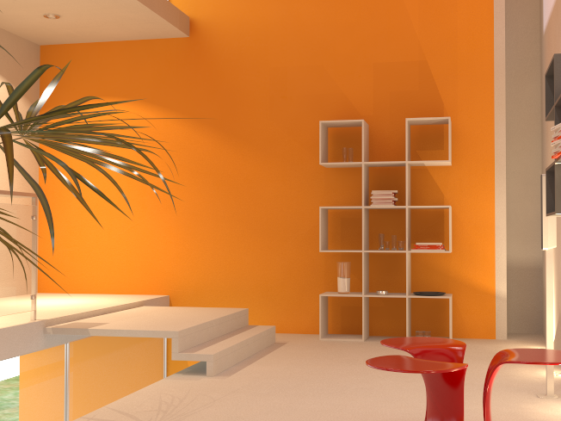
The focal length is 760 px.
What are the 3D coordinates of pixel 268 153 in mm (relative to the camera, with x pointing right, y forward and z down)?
(-121, 7505, -557)

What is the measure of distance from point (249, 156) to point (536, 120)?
2.83 metres

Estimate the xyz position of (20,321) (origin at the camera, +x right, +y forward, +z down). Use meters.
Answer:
(-1.81, 5.40, 0.78)

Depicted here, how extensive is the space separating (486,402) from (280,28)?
516cm

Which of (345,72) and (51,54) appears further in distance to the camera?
(51,54)

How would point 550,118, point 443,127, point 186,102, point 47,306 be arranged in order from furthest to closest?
point 186,102
point 443,127
point 47,306
point 550,118

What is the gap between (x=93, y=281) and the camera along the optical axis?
792 cm

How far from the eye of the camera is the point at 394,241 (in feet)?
22.5

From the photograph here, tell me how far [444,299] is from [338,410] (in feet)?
10.4

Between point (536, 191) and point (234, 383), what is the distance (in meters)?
3.92

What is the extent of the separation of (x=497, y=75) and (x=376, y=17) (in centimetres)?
128

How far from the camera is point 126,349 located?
685 cm

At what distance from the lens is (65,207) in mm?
8025

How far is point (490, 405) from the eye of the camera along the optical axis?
3163 mm

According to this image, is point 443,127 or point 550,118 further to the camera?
point 443,127

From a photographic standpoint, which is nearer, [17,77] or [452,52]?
[452,52]

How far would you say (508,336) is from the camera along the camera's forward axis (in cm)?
713

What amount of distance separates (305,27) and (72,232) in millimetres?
3175

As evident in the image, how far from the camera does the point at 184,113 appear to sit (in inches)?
304

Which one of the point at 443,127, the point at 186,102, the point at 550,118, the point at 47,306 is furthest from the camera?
the point at 186,102

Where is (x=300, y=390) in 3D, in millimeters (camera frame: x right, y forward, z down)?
(125, 4682, 1105)

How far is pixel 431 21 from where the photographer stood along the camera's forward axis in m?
7.15

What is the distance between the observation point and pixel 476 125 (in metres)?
7.02
